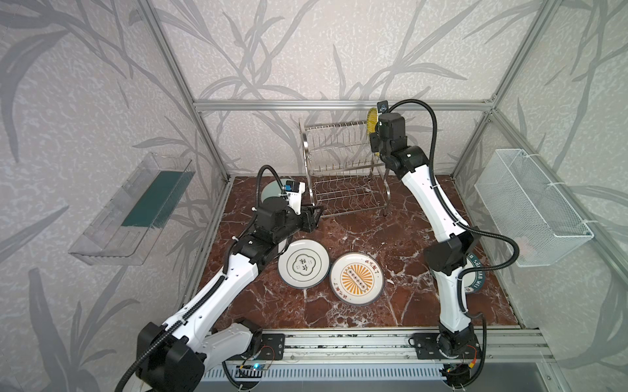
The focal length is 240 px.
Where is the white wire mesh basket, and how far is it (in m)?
(526, 224), 0.807 m
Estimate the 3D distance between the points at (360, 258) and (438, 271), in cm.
37.3
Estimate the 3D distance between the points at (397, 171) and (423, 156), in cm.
7.2
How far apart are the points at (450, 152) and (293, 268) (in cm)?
92.4
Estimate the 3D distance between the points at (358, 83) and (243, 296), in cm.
90.0
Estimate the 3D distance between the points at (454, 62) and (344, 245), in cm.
79.7
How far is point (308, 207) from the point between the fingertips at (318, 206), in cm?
8.4
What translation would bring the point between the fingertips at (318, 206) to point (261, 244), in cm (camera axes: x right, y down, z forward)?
-12.2, 7.8, -20.0
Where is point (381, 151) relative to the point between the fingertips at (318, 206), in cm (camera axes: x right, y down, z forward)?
17.6, -15.6, -10.0
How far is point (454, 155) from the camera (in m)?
1.197
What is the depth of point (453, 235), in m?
0.530
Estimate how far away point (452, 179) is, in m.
1.261
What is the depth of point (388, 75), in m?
0.905
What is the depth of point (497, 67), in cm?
88.1
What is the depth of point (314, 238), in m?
1.000
